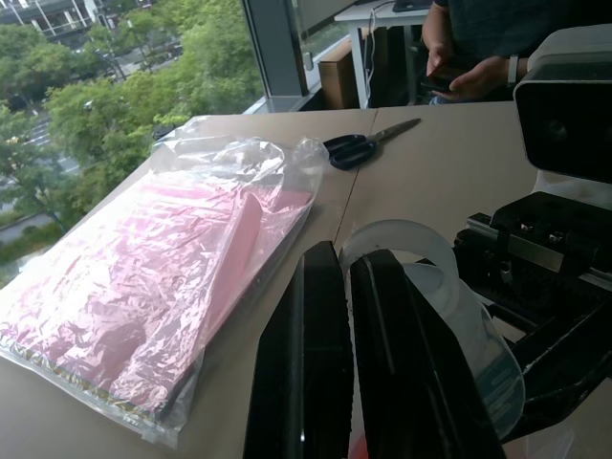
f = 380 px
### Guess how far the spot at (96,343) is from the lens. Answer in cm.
~34.1 centimetres

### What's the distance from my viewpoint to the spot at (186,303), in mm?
~355 millimetres

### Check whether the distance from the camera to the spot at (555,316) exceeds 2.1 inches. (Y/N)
Y

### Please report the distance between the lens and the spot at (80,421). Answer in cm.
~29.9 centimetres

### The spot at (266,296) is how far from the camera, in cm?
~37.4 centimetres

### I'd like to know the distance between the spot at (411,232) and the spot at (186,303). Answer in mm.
~286 millimetres

